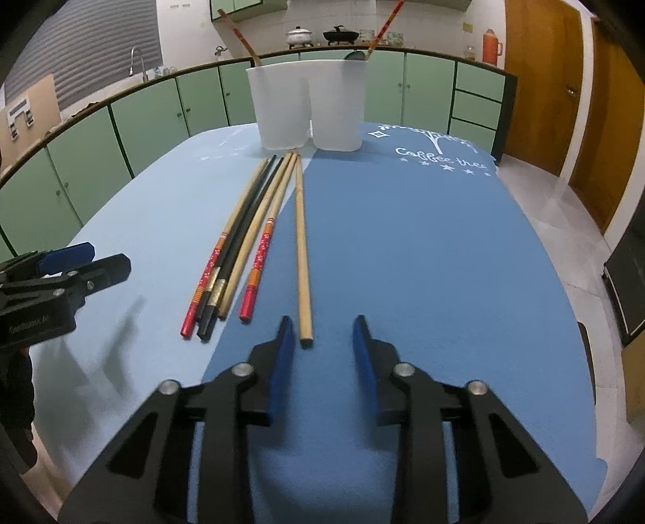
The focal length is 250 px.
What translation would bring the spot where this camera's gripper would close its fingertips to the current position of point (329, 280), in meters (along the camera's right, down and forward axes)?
(0.003, -0.026, 0.022)

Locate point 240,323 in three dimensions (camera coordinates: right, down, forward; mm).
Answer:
(-47, 34, 132)

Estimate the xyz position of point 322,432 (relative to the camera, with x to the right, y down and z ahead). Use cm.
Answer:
(0.0, 7.5, 9.1)

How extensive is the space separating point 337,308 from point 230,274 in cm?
7.3

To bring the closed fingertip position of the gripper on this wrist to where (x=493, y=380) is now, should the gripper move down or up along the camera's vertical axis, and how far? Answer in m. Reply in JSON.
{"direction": "down", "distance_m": 0.026}

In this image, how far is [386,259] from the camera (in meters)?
0.162

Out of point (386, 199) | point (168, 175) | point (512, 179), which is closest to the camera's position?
point (386, 199)

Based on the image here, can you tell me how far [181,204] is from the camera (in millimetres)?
231

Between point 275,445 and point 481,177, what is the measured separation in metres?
0.329

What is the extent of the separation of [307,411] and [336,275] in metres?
0.084

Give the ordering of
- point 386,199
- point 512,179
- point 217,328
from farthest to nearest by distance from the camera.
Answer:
point 512,179 > point 386,199 > point 217,328

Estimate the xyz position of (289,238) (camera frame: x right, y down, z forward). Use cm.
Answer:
(-2.4, -1.9, 18.0)

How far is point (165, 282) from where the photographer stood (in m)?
0.156

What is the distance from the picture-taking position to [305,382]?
0.109 metres

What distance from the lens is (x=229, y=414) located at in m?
0.053

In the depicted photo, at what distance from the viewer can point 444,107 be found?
136.7cm

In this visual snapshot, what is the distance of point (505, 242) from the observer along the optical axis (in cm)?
16.9

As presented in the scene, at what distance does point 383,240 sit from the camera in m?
0.174

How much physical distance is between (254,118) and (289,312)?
2.324 m

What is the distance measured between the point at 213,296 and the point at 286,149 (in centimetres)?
24.3

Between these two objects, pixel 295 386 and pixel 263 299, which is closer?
pixel 295 386

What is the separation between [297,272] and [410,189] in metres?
0.145

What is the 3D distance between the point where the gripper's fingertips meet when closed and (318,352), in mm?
13

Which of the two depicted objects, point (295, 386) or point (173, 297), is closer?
point (295, 386)

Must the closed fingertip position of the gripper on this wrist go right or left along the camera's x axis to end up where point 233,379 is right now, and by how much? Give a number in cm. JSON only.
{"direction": "left", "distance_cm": 2.9}

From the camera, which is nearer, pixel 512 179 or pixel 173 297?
pixel 173 297

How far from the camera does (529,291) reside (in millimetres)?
134
